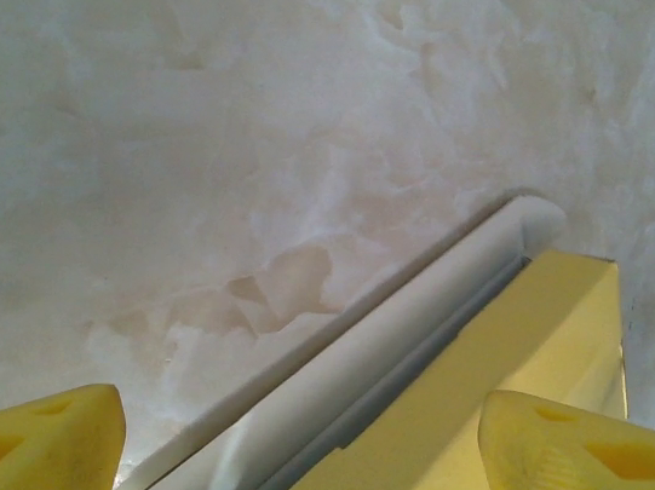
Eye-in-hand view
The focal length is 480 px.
> Distance to the spot at (636, 254) exceeds distance to the spot at (240, 283) by how much (mm)? Reply in plain English.
Close to 173 mm.
> How far away from the viewer does the spot at (368, 251) sit (mm)? Reply in plain English.
I'd estimate 181 mm.
> Which sits closer to the camera, the spot at (570, 432) or the spot at (281, 265), in this frame? Reply in plain English.
Pretty sure it's the spot at (570, 432).
> The spot at (86, 39) or the spot at (544, 426): which one is farther away from the camera? Reply in plain English.
The spot at (86, 39), by depth.
> Checking: how far is the spot at (544, 426) from the spot at (86, 39) (mm)? Reply in plain English.
Roughly 133 mm.
> How far is the spot at (636, 254) located from the spot at (570, 432) (mm)? Reply in plain English.
Best guess: 298 mm.
